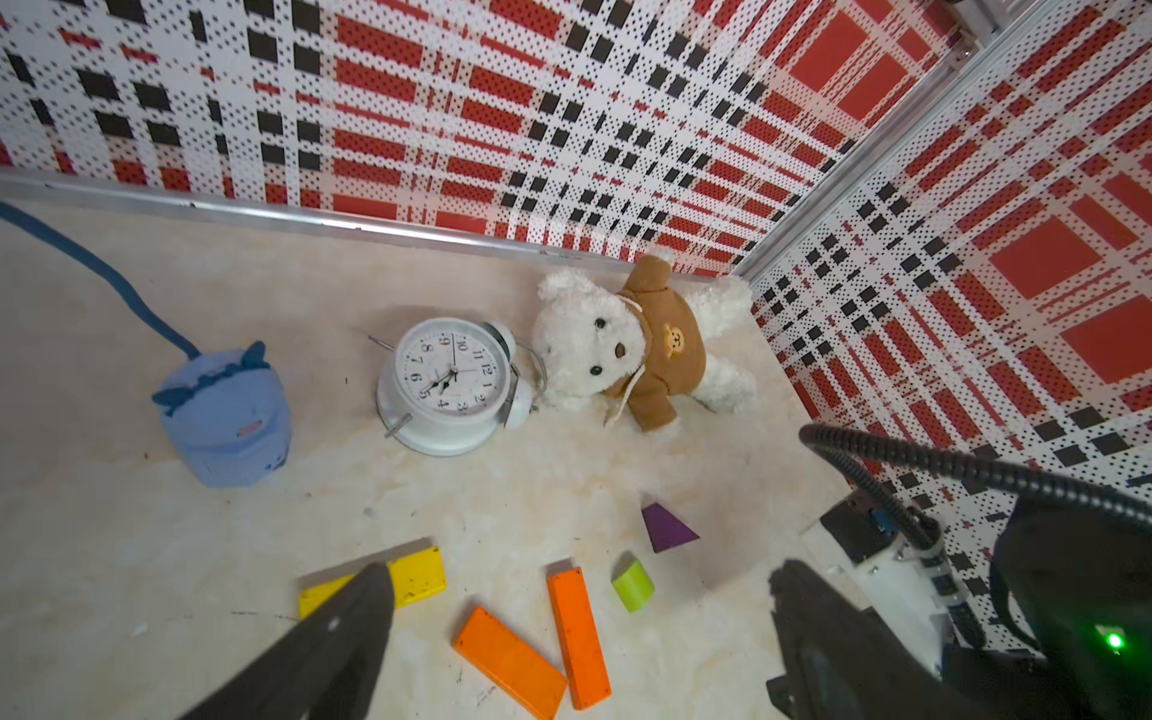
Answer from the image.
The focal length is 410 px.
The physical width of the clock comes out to twelve centimetres.
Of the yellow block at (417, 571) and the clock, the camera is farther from the clock.
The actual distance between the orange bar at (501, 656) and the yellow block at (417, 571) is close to eight centimetres.
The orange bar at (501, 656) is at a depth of thirty centimetres.
